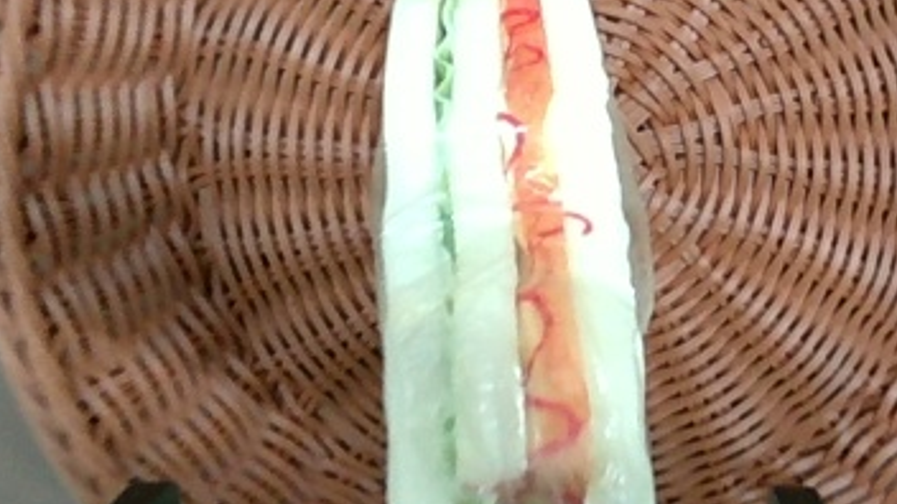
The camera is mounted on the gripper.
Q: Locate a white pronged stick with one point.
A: I can't answer that: there isn't a white pronged stick in the photo.
Q: What depth does the camera see the reddish-brown wicker basket at (877,72) at?
A: Around 27.0 cm.
